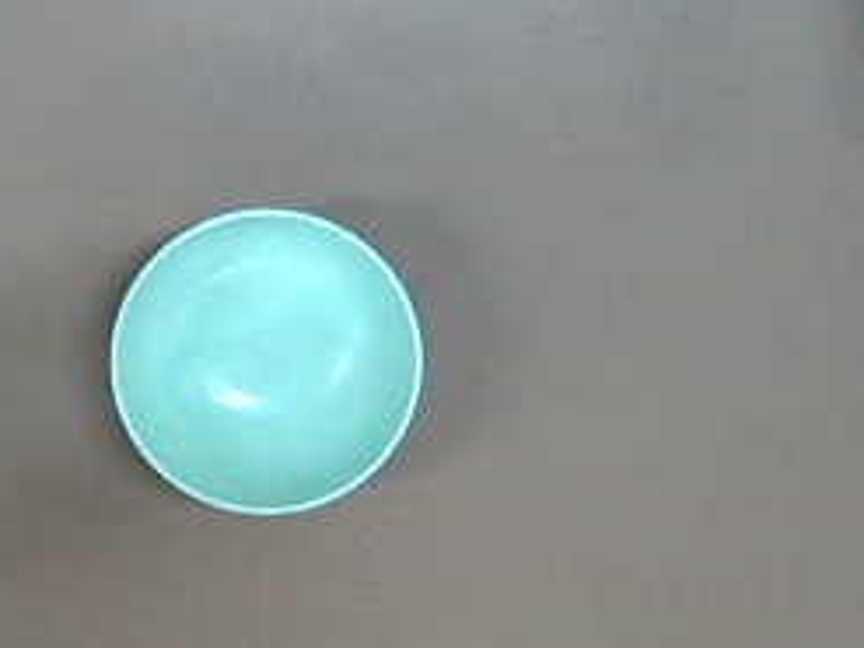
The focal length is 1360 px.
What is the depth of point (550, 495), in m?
0.64
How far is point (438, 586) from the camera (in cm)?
65.1
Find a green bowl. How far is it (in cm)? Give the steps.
Location: (267, 362)
Endpoints: (113, 362), (421, 362)
Apparent span = 421 - 113 = 308 px
Real span ≈ 13.9 cm
Depth = focal length × real span / apparent span = 1360 × 13.9 / 308 = 61.4 cm
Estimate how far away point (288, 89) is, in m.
0.61
